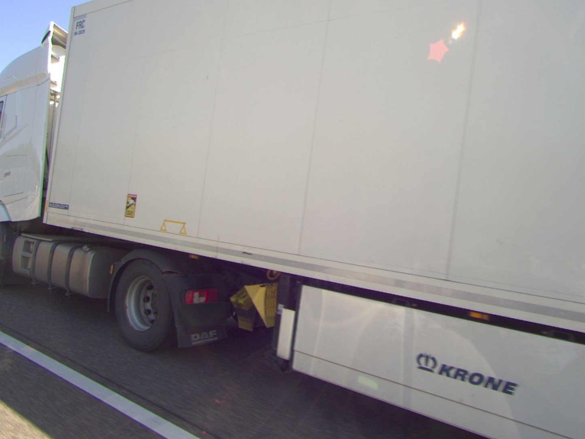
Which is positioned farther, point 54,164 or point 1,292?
point 1,292

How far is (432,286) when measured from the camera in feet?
8.49

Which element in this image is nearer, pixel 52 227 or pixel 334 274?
pixel 334 274

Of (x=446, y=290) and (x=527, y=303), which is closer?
(x=527, y=303)

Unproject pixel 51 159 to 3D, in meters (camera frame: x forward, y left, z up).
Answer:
(5.80, 3.31, 0.79)

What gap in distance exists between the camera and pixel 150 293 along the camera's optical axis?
4.66 meters

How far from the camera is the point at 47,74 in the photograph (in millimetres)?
6037

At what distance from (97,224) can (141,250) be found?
569mm

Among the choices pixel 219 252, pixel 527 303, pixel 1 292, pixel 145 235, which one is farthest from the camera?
pixel 1 292

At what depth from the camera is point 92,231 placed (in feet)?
16.4

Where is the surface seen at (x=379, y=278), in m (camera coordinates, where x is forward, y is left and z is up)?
(2.82, -0.63, -0.41)

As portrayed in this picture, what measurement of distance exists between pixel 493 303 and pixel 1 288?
7318 millimetres

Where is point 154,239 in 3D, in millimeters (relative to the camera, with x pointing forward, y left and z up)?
(4285, 1438, -206)

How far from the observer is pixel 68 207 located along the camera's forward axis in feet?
17.8

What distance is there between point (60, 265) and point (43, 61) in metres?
2.98

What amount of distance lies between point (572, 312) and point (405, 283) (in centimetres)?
99

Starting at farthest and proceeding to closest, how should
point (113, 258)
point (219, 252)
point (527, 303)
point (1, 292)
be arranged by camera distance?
point (1, 292) > point (113, 258) > point (219, 252) > point (527, 303)

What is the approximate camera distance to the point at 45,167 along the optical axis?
5.86 m

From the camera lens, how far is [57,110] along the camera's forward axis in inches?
229

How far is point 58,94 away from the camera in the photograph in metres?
5.86

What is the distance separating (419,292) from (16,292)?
6.03 m

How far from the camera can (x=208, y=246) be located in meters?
3.83

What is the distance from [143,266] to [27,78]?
13.1ft
